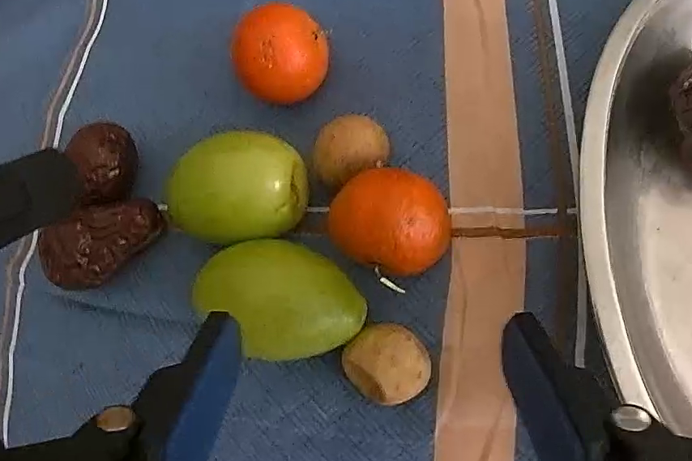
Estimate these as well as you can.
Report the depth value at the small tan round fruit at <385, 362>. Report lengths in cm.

Its depth is about 13.6 centimetres.

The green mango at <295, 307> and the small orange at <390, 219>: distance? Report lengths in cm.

Around 3.6 centimetres, point to point.

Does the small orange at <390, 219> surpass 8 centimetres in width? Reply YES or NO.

NO.

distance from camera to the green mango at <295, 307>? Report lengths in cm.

Estimated at 13.6 centimetres.

